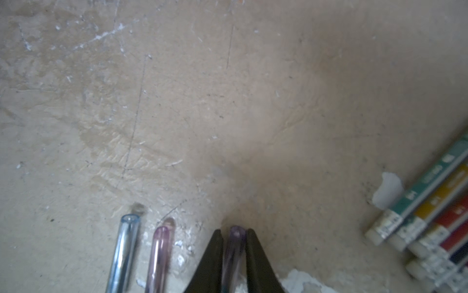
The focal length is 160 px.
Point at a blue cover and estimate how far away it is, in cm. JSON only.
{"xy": [125, 243], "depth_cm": 9.6}
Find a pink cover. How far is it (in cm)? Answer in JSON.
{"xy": [159, 251], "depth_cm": 9.7}
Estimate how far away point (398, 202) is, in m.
0.092
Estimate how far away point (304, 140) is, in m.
0.098
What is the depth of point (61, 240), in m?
0.104
